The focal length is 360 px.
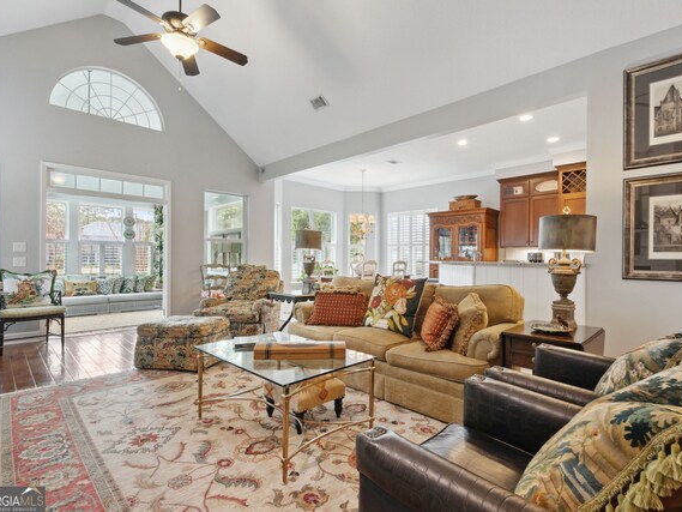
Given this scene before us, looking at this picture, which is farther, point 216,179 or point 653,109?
point 216,179

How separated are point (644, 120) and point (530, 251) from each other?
14.0 ft

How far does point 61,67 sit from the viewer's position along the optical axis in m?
4.96

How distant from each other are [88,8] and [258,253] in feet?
13.8

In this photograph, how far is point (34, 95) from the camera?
477cm

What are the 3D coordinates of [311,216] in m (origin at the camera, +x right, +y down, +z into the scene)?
(-0.73, -0.97, 8.95)

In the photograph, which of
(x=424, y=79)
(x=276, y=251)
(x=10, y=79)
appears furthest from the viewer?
(x=276, y=251)

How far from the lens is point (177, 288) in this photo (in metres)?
6.01

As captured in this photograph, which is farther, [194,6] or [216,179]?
[216,179]

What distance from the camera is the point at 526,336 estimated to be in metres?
2.35

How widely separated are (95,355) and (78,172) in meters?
2.63

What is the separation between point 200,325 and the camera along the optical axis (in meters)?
3.63

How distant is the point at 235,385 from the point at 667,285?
354cm

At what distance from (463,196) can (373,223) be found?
212 cm

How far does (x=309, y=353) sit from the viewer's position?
2.35m

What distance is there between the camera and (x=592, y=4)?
2.68m

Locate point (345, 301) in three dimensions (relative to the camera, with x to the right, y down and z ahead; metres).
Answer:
(0.05, 0.46, 3.65)

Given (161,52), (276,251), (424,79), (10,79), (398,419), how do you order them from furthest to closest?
(276,251), (161,52), (10,79), (424,79), (398,419)

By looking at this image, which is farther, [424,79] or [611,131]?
[424,79]

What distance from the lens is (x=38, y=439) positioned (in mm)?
2290

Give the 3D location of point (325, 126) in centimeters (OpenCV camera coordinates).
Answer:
(-22, -188, 527)

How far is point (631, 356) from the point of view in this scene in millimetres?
1337

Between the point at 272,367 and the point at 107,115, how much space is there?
5112 millimetres
